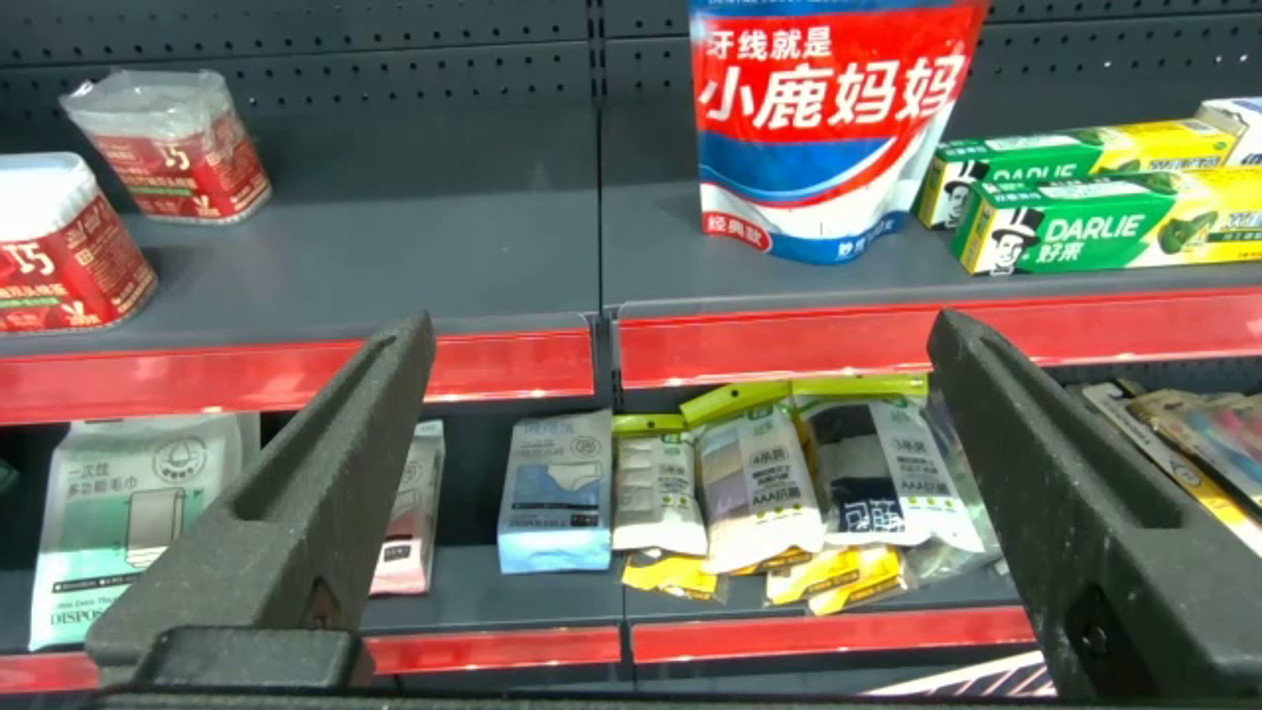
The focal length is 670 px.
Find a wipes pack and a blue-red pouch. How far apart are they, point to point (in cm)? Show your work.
Wipes pack: at (555, 505), depth ≈ 71.6 cm
Blue-red pouch: at (825, 75), depth ≈ 32.7 cm
Offset in the image plane ≈ 35.1 cm
Depth offset = 71.6 - 32.7 = 38.9 cm
Straight-line distance = √(offset in the image plane² + depth offset²) = √(35.1² + 38.9²) = 52.4 cm
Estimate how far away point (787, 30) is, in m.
0.314
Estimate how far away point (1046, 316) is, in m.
0.376
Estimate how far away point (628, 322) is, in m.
0.361
